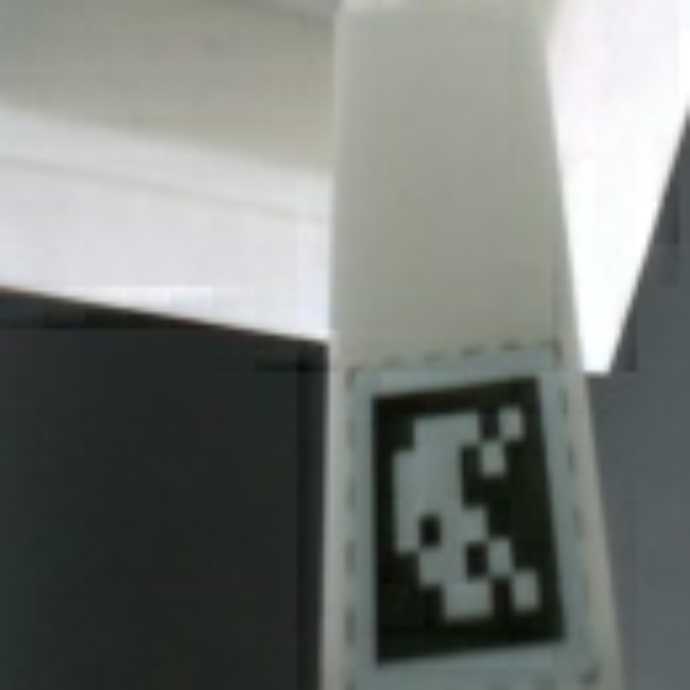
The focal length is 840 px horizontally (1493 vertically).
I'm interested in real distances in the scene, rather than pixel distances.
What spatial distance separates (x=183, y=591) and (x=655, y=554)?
154 millimetres

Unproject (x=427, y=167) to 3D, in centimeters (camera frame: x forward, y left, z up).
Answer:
(9.3, -0.9, 1.1)

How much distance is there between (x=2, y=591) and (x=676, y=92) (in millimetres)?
234

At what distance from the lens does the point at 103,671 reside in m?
0.309

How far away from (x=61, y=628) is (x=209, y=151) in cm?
17.1

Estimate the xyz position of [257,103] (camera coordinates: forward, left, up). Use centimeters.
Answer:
(16.5, 1.7, 2.6)

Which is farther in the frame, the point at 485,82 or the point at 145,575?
the point at 145,575

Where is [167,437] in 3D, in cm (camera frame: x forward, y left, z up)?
(24.7, 5.1, -1.5)

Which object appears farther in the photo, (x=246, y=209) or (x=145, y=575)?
(x=145, y=575)

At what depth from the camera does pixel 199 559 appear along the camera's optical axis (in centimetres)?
27.4

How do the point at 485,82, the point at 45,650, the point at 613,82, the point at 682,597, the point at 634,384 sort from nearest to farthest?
the point at 485,82
the point at 613,82
the point at 634,384
the point at 682,597
the point at 45,650

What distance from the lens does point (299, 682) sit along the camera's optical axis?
307 millimetres

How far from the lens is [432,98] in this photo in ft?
0.316

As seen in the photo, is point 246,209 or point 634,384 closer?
point 246,209

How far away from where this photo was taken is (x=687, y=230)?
198 millimetres

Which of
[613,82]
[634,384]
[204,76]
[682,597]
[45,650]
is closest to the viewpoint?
[613,82]

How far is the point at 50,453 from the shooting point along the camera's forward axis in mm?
253

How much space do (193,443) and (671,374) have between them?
0.135m

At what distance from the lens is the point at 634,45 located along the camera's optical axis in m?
0.142

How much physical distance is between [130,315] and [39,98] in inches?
2.62

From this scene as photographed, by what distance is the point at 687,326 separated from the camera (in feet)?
0.698

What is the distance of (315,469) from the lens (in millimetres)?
250

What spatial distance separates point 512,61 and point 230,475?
0.170 metres
